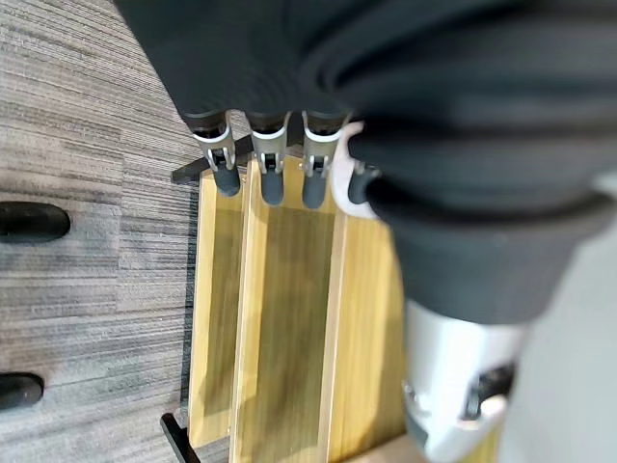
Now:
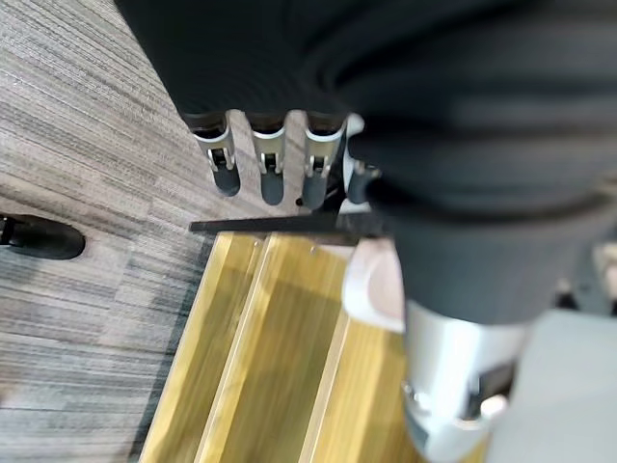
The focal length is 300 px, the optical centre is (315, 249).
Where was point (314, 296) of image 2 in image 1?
[314, 216]
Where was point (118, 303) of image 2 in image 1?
[123, 270]
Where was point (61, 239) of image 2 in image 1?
[43, 219]
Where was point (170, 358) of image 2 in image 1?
[191, 310]
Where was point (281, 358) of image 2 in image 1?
[294, 283]
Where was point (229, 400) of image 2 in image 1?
[253, 331]
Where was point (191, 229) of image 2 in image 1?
[173, 179]
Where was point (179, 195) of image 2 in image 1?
[150, 145]
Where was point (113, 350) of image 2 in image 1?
[134, 314]
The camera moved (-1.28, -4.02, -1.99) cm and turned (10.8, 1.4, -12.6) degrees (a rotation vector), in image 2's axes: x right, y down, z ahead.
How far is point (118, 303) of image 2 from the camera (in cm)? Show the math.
Match in image 1: (123, 270)
Lens distortion: small
Corrected for the turn = (123, 270) rotated by (-10.8, -1.4, 12.6) degrees = (103, 283)
Shift in y = 283 − 303 = -20 px
Pixels from centre = 283 − 249 = 34 px
Depth = (focal length × move down − pixels from centre × move ahead) ÷ shift = (300 × (-4.02) − 34 × (-1.99)) ÷ (-20) = (-1206 − (-67.66)) ÷ (-20) = -1138.34 ÷ (-20) = 56.9 cm
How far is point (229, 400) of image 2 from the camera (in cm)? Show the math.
Match in image 1: (253, 331)
Lens distortion: small
Corrected for the turn = (253, 331) rotated by (-10.8, -1.4, 12.6) degrees = (217, 378)
Shift in y = 378 − 400 = -22 px
Pixels from centre = 378 − 249 = 129 px
Depth = (focal length × move down − pixels from centre × move ahead) ÷ shift = (300 × (-4.02) − 129 × (-1.99)) ÷ (-22) = (-1206 − (-256.71)) ÷ (-22) = -949.29 ÷ (-22) = 43.1 cm
